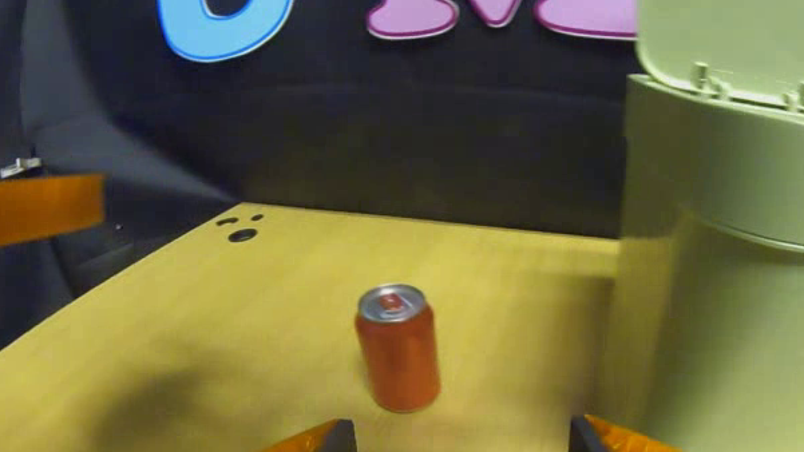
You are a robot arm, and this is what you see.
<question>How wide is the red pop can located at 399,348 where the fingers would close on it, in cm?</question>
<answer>Width-wise, the red pop can located at 399,348 comes in at 6.1cm.</answer>
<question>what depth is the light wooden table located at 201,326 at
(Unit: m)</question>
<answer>The light wooden table located at 201,326 is at a depth of 0.473m.</answer>
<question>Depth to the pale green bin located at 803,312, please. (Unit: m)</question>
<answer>The pale green bin located at 803,312 appears at a camera distance of 0.123m.</answer>
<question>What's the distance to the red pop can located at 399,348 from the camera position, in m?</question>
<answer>In camera coordinates, the red pop can located at 399,348 has a depth of 0.326m.</answer>
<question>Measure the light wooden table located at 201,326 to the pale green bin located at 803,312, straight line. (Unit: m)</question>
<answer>From the light wooden table located at 201,326 to the pale green bin located at 803,312 it is 0.584m.</answer>
